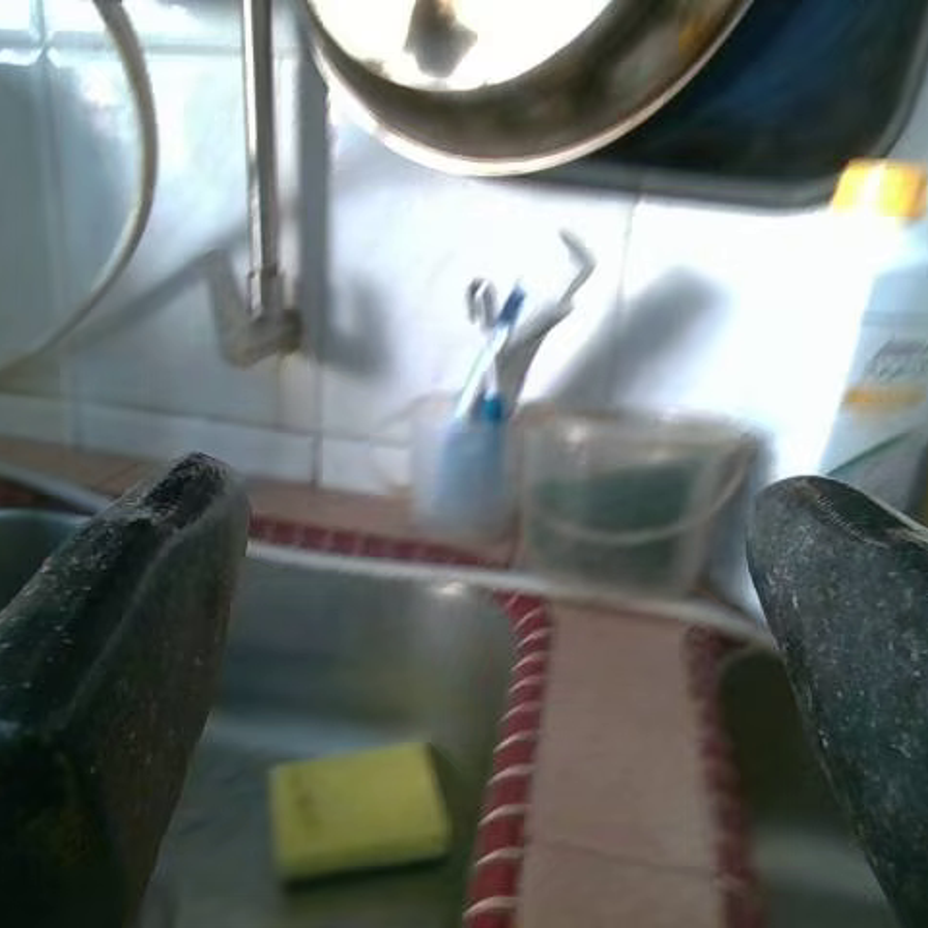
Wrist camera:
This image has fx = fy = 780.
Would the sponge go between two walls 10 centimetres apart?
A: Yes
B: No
A
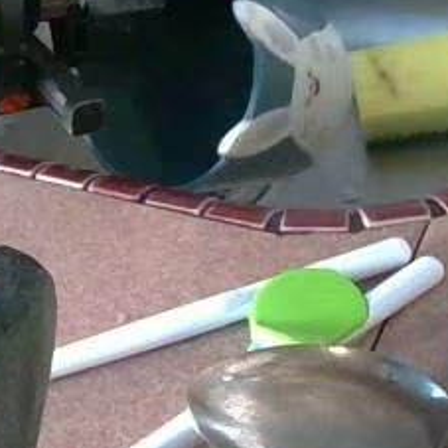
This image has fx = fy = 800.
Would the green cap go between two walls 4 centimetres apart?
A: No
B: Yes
B
